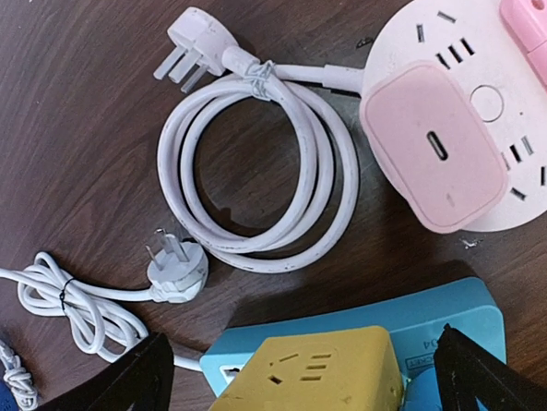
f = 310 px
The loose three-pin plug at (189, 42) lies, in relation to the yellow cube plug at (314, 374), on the left side of it in the image.
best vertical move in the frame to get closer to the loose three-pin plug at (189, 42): up
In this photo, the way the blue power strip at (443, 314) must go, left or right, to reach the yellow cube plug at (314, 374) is left.
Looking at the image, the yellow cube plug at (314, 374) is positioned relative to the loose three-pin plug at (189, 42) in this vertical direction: down.
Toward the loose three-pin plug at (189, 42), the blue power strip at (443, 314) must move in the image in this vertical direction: up.
